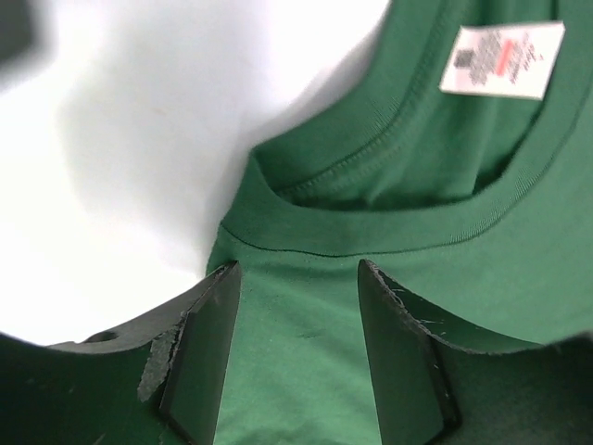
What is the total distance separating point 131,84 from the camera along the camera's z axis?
4.58 inches

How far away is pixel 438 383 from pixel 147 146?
113 mm

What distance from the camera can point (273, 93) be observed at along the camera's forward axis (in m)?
0.128

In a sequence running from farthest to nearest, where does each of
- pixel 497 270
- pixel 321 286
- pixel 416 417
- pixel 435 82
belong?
pixel 497 270 > pixel 321 286 > pixel 435 82 > pixel 416 417

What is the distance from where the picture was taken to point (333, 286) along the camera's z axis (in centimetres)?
16.6

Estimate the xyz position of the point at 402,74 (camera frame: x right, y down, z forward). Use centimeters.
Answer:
(3.8, -5.6, 13.4)

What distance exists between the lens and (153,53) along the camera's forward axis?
11.5 cm

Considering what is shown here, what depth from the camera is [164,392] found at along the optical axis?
0.071 metres

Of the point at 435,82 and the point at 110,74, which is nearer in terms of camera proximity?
the point at 110,74

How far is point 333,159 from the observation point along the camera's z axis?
140 mm

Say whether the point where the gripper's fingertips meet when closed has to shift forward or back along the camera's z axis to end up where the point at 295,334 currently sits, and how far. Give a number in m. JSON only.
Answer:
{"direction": "forward", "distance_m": 0.030}

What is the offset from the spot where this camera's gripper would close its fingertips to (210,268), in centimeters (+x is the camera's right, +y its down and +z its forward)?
(-3.5, 0.0, 0.0)

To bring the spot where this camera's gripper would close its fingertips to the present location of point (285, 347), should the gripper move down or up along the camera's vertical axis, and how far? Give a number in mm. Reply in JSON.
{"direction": "down", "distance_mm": 44}

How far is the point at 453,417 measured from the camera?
6.3 cm

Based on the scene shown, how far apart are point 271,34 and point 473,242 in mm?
131

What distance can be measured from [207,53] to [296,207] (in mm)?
62

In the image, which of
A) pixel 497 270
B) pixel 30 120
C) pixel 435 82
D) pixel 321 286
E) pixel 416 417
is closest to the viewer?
pixel 416 417

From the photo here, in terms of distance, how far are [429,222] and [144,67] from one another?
5.07 inches

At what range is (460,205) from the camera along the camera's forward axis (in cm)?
16.4

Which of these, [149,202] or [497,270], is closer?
[149,202]

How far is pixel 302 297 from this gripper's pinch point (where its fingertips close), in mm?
24

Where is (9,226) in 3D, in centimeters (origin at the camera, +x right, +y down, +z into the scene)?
(-10.0, 0.0, 12.3)

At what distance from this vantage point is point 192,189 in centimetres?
13.5

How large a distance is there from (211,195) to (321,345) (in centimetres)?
9.8

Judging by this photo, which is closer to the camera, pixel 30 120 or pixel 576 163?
pixel 30 120

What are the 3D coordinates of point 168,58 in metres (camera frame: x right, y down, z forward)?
(-0.043, -0.054, 0.116)

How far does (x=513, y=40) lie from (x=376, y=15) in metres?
0.052
